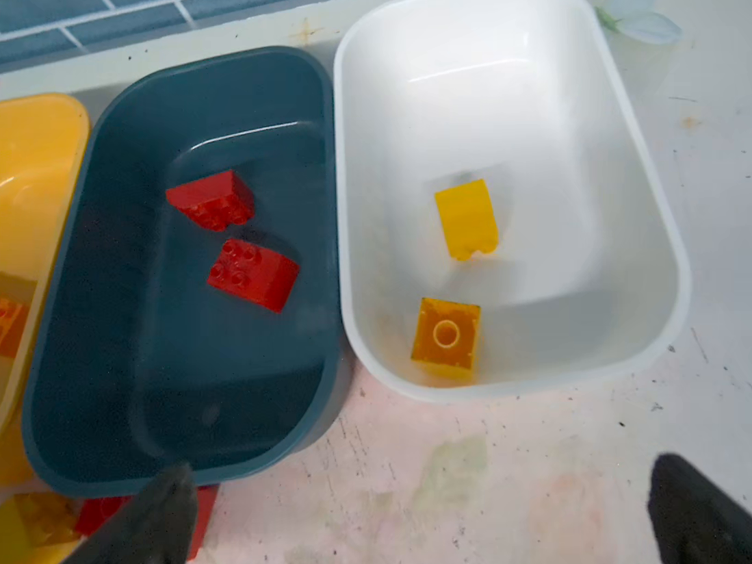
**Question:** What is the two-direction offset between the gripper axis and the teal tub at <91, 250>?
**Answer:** 0.196 metres to the left, 0.058 metres down

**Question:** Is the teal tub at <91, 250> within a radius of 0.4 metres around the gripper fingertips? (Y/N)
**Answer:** Y

